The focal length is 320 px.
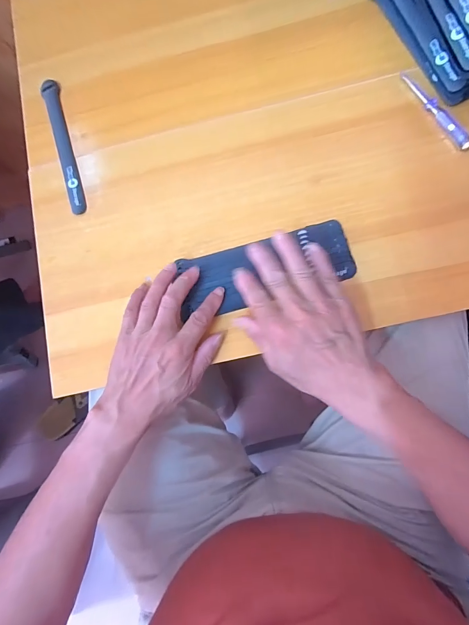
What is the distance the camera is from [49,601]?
0.903 feet

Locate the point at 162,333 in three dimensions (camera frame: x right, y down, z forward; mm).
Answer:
(-73, 21, 331)

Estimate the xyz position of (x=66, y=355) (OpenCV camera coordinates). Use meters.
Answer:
(-0.201, 0.052, 0.389)

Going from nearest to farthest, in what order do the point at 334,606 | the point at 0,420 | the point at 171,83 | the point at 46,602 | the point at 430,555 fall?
the point at 334,606 < the point at 46,602 < the point at 430,555 < the point at 171,83 < the point at 0,420

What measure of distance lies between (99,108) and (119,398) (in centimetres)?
39.4

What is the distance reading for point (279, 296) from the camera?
304 millimetres

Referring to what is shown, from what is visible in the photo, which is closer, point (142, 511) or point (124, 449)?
point (124, 449)

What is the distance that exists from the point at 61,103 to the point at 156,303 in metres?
0.327

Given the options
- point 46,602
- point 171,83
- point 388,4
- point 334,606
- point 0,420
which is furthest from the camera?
point 0,420

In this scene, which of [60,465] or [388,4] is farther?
[388,4]

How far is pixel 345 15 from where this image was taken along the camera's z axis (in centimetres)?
44.1

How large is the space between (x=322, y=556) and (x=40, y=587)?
9.43 inches

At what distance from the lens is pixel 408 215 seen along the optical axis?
0.372 m

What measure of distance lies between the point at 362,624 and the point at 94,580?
0.819m

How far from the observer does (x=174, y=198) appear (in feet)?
1.329

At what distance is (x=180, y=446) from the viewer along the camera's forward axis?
40.3cm

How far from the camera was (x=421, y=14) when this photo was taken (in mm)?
361

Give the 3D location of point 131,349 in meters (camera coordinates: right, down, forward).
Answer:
(-0.106, 0.038, 0.334)

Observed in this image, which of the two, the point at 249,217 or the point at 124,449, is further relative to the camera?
the point at 249,217

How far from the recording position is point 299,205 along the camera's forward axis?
37.9 centimetres

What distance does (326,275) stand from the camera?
0.310 metres

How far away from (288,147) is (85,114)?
11.04 inches

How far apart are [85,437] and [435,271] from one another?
0.410 metres
